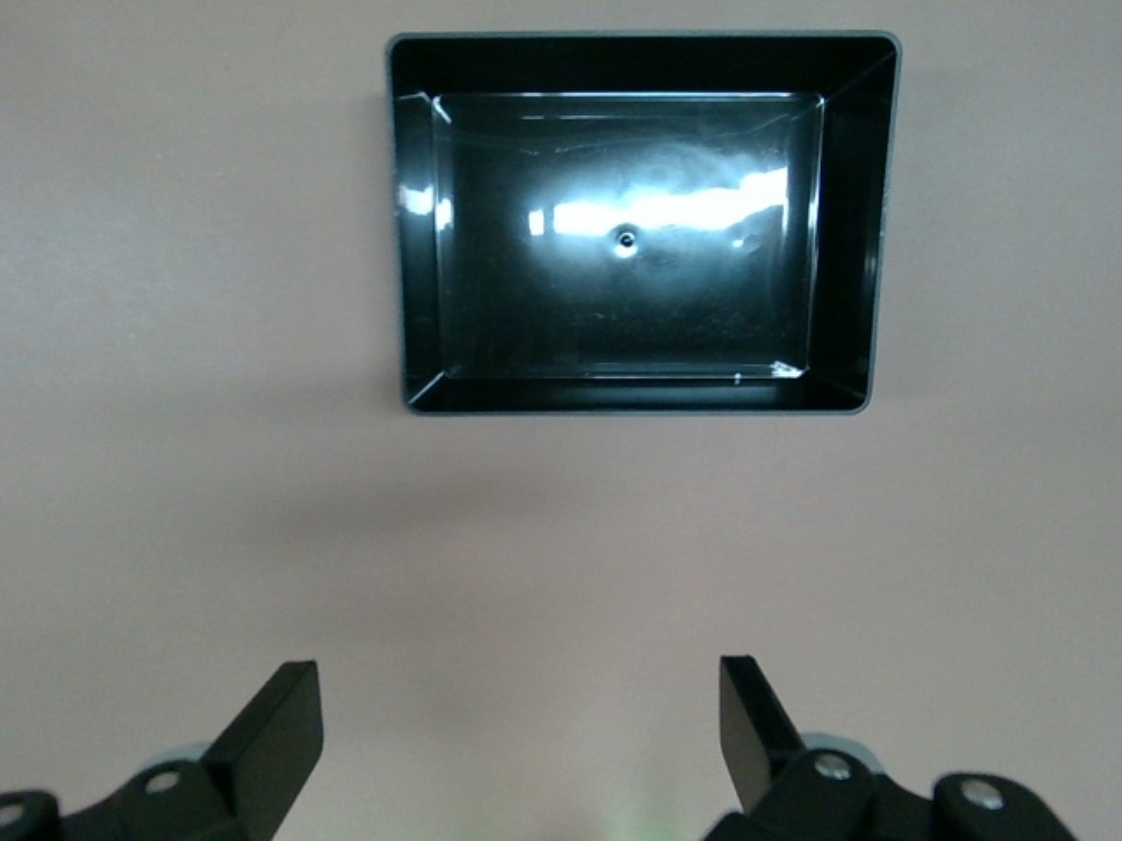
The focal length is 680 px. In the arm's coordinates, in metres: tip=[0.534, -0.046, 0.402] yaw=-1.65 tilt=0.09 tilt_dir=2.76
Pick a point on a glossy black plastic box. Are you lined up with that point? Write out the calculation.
Glossy black plastic box: pixel (640, 218)
Going straight down, the gripper lands at: (559, 399)
Offset right in the picture: about 0.064 m
Offset up in the picture: about 0.144 m
Picture right, in the arm's axes = (cos(yaw), sin(yaw)) = (cos(-1.65), sin(-1.65)) = (-0.079, -0.997)
Picture up, in the arm's axes = (-sin(yaw), cos(yaw)) = (0.997, -0.079)
Move = offset right * picture right + offset up * picture up = 0.064 * (-0.079, -0.997) + 0.144 * (0.997, -0.079) = (0.139, -0.075) m
New position = tip + move = (0.534, -0.046) + (0.139, -0.075) = (0.673, -0.121) m
Distance to move = sqrt(0.139^2 + (-0.075)^2) = 0.158 m
Lined up (within 0.02 m)? 0.158 >= 0.02, so no
